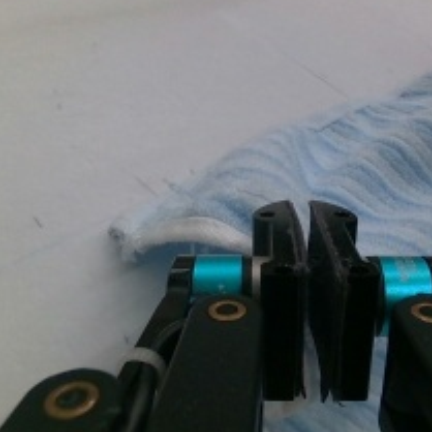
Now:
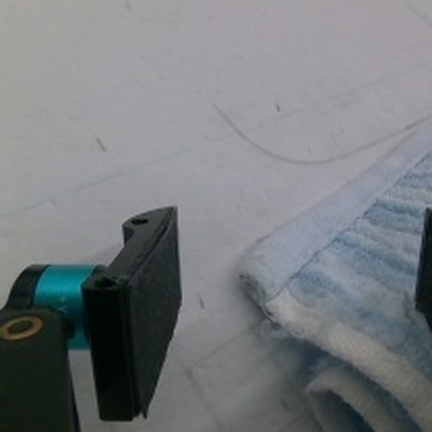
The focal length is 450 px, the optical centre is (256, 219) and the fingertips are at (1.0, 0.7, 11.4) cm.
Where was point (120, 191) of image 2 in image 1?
[55, 257]
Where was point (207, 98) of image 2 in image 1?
[129, 171]
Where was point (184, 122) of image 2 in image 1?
[110, 194]
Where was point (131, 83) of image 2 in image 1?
[63, 169]
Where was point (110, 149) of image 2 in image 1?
[46, 225]
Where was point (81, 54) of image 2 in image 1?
[19, 152]
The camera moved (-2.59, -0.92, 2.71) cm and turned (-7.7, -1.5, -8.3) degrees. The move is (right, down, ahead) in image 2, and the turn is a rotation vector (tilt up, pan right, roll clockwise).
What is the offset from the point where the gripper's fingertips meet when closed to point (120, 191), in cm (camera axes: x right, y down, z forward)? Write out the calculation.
In image 1: (55, 257)
Lens distortion: small
Without the rotation = (55, 257) rotated by (7.7, 1.5, 8.3) degrees = (70, 168)
Parallax in x = 70 - 120 = -50 px
Pixels from centre = 70 - 256 = -186 px
Depth = (focal length * move right - pixels from centre * move ahead) / parallax = (450 * (-2.59) - (-186) * 2.71) / (-50) = (-1165.5 - (-504.06)) / (-50) = -661.44 / (-50) = 13.2 cm
Right of the camera = (x - centre x) * depth / focal length = (120 - 256) * 13.2 / 450 = -4.0 cm
Down from the camera = (y - centre y) * depth / focal length = (191 - 219) * 13.2 / 450 = -0.8 cm
From the fingertips = (right, down, depth) - fingertips = (-4.0, -0.8, 13.2) - (1.0, 0.7, 11.4) = (-5.0, -1.5, 1.8) cm
Between the fingers? no
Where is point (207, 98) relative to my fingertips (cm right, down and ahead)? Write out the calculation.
In image 1: (129, 171)
Lens distortion: small
Without the rotation = (129, 171) rotated by (7.7, 1.5, 8.3) degrees = (151, 92)
Parallax in x = 151 - 207 = -56 px
Pixels from centre = 151 - 256 = -105 px
Depth = (focal length * move right - pixels from centre * move ahead) / parallax = (450 * (-2.59) - (-105) * 2.71) / (-56) = (-1165.5 - (-284.55)) / (-56) = -880.95 / (-56) = 15.7 cm
Right of the camera = (x - centre x) * depth / focal length = (207 - 256) * 15.7 / 450 = -1.7 cm
Down from the camera = (y - centre y) * depth / focal length = (98 - 219) * 15.7 / 450 = -4.2 cm
From the fingertips = (right, down, depth) - fingertips = (-1.7, -4.2, 15.7) - (1.0, 0.7, 11.4) = (-2.7, -4.9, 4.3) cm
Between the fingers? no
